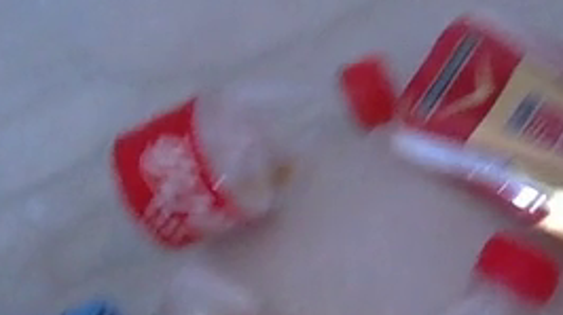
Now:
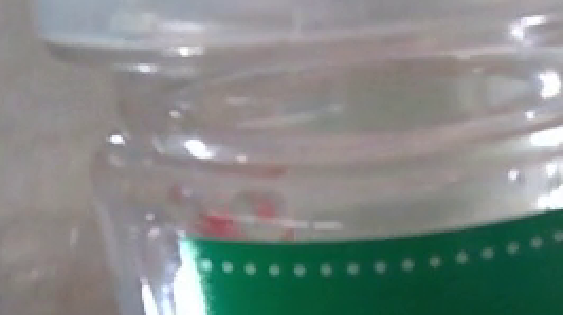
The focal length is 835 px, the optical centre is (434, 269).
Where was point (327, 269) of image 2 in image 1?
out of view
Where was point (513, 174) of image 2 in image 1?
out of view
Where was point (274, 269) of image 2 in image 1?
out of view
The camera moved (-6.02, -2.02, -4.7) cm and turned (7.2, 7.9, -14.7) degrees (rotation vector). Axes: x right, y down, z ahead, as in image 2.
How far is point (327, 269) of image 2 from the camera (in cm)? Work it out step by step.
Match in image 1: out of view, so can't triangulate
Estimated depth ≈ 5.0 cm
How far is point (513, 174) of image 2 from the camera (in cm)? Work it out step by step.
Match in image 1: out of view, so can't triangulate
Estimated depth ≈ 7.3 cm
